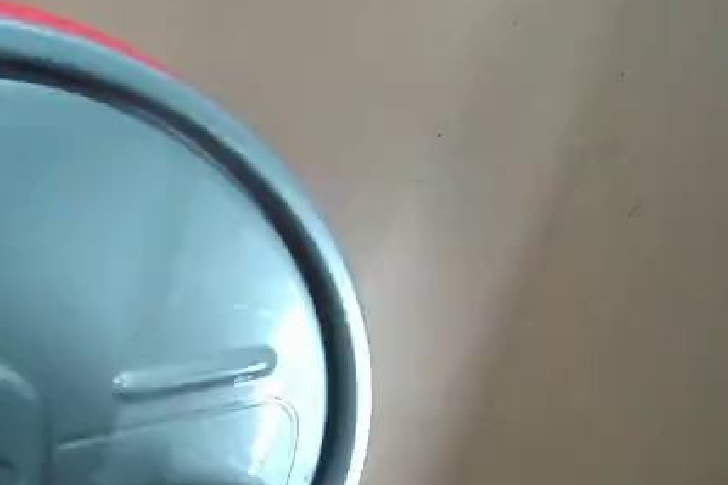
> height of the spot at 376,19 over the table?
About 0.0 centimetres.
